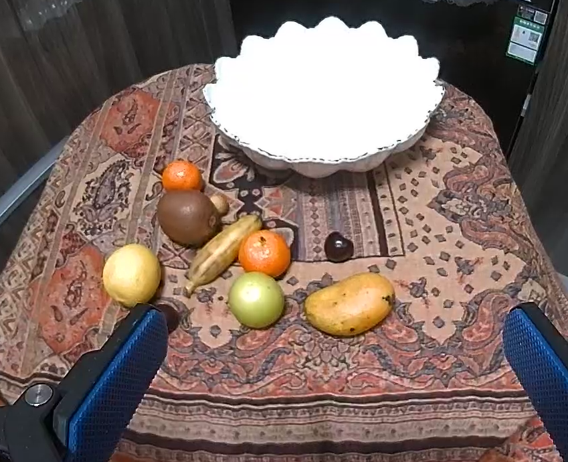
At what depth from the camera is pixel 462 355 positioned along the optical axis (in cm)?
32.1

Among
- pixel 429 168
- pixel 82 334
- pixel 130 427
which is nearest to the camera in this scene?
pixel 130 427

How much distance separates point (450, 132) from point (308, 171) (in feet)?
0.661

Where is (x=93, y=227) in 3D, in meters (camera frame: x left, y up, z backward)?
(0.226, 0.000, -0.455)

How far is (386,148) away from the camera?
382mm

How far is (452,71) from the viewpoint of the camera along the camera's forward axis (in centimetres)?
57.2

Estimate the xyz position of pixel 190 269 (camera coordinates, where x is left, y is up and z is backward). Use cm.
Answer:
(9.1, -3.8, -39.3)

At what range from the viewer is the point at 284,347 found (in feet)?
1.157

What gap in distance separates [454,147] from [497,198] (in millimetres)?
87

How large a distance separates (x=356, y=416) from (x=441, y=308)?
0.123m

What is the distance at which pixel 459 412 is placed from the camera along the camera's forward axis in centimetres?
29.2

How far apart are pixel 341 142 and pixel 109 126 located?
0.343 meters

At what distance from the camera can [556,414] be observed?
2.87 inches

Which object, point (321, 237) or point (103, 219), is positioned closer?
point (321, 237)

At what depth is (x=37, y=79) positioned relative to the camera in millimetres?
540

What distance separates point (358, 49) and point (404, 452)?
0.496 m

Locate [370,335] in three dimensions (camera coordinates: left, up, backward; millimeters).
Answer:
(-73, -92, -347)

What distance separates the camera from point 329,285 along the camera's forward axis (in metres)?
0.359

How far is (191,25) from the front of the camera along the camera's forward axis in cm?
75.2

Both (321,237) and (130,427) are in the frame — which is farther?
(321,237)

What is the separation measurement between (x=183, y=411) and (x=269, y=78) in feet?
1.398

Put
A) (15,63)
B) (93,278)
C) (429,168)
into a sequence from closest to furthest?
(93,278), (429,168), (15,63)

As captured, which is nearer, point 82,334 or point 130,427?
point 130,427
